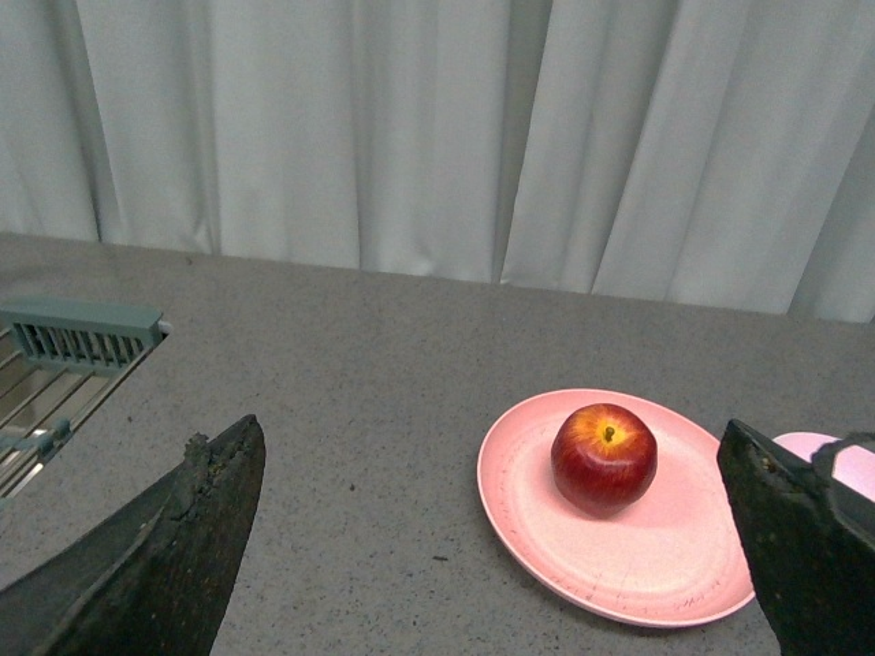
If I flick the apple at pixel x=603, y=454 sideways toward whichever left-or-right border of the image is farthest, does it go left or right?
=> left
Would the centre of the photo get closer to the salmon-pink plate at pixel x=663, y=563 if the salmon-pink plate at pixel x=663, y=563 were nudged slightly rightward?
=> no
